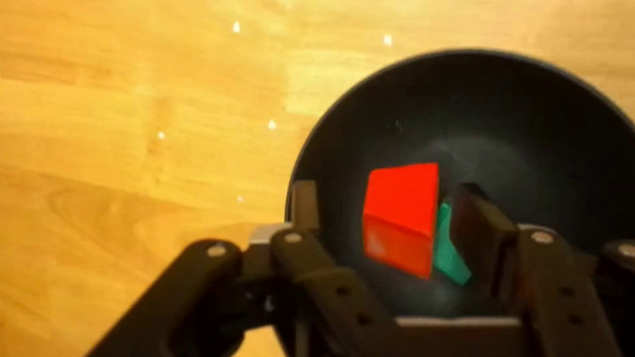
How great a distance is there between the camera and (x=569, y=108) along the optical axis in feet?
0.707

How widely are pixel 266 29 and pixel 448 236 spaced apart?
0.575 feet

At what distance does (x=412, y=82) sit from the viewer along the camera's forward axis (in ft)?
0.750

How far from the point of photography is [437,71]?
22.0 centimetres

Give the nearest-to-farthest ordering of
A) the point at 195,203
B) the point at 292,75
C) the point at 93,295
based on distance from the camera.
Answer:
the point at 292,75 < the point at 195,203 < the point at 93,295

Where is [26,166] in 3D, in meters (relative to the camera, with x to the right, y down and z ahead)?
(-0.260, -0.011, 0.427)

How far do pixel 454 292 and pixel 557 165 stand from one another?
3.40 inches

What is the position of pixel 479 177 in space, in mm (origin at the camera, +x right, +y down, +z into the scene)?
(89, 0, 270)

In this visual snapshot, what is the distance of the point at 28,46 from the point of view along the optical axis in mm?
412

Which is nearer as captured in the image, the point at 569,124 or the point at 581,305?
the point at 581,305

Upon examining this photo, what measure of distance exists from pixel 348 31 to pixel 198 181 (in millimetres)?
150

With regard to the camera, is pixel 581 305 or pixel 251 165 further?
pixel 251 165

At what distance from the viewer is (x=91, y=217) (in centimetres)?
39.8

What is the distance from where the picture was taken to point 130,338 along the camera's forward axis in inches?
3.42

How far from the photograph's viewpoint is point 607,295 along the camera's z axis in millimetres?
117

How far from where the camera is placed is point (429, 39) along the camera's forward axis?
280mm

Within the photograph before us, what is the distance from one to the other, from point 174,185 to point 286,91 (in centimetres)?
11.5

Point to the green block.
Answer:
(449, 251)
